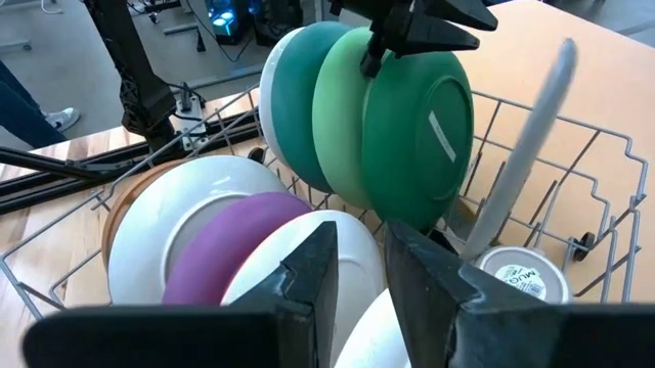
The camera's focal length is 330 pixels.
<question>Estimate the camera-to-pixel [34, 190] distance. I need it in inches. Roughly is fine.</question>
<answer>Looks like 25 in.</answer>
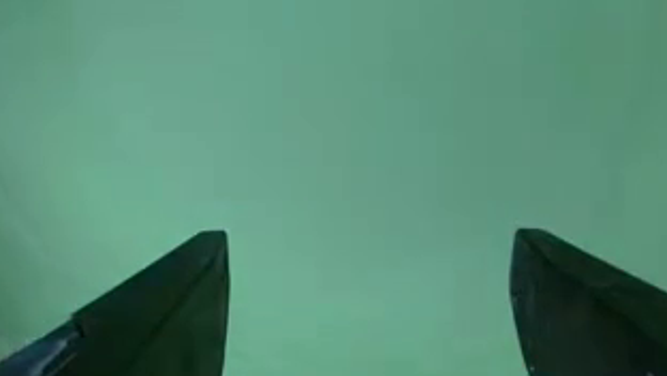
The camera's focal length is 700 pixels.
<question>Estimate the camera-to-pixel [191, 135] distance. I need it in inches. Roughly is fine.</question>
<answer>Looks like 7 in.</answer>
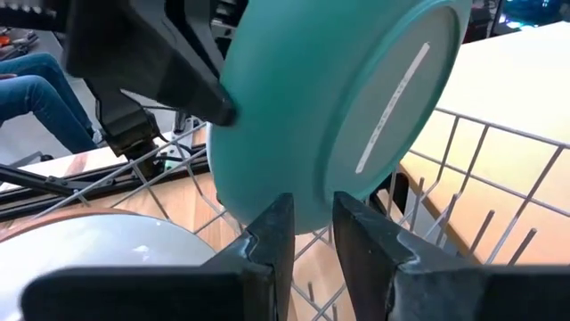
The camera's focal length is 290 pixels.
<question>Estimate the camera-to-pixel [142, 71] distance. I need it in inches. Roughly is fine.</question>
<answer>Looks like 6 in.</answer>
